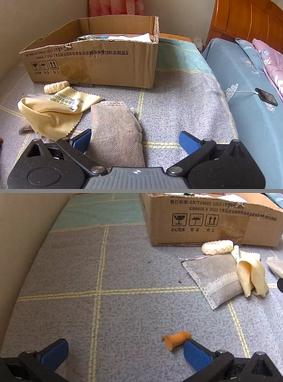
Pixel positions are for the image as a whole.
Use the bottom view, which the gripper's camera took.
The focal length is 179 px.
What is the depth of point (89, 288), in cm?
20.3
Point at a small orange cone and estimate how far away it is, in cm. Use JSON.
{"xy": [175, 340], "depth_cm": 14.5}
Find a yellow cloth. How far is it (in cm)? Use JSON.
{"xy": [251, 275], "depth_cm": 15.5}
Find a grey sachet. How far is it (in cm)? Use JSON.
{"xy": [215, 281], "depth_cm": 17.9}
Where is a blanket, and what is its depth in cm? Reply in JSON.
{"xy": [104, 286], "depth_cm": 20.4}
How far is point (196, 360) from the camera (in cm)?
11.2
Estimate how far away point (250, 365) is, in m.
0.071
